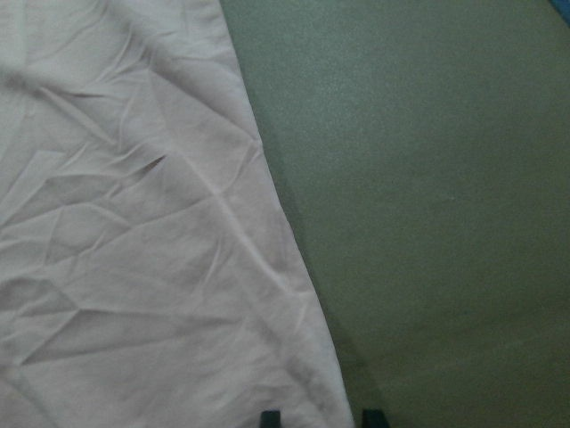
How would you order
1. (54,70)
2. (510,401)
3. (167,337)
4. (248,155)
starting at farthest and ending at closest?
(54,70)
(248,155)
(167,337)
(510,401)

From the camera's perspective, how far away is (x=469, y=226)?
0.556 ft

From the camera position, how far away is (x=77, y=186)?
19.6cm

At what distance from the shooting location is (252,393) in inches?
6.21

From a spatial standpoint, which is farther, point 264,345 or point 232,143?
point 232,143

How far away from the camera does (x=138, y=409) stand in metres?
0.161

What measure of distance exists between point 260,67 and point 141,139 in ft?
0.226

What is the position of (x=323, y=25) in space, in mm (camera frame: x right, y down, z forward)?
(19, -96, 210)

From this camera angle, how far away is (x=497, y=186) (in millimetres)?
174

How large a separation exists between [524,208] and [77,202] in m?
0.198

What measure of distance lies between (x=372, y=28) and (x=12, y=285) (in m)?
0.209

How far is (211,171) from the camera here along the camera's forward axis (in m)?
0.190

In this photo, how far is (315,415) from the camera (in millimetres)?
153

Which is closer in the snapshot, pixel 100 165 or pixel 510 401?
pixel 510 401

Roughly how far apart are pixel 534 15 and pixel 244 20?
0.144 m

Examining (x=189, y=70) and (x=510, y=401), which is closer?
(x=510, y=401)

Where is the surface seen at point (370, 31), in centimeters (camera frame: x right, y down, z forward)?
(4.2, -9.0, 20.6)

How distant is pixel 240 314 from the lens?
168 mm

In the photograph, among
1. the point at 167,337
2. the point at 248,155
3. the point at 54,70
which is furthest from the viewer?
the point at 54,70

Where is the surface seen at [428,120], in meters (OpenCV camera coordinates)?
(0.065, -0.042, 0.187)

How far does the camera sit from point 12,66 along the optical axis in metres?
0.224

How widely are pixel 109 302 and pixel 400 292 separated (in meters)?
0.122

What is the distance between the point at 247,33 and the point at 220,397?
17.3 cm
